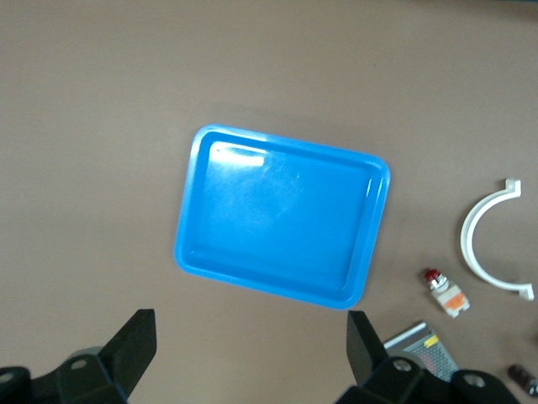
what correction lines the end effector up with the blue tray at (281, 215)? horizontal and vertical
Give it in inches. Roughly is fine.
Right by 1 inch, then up by 0 inches.

How far ahead along the tool axis is the blue tray from the TCP? Give it in inches. Roughly is fine.
16 inches.

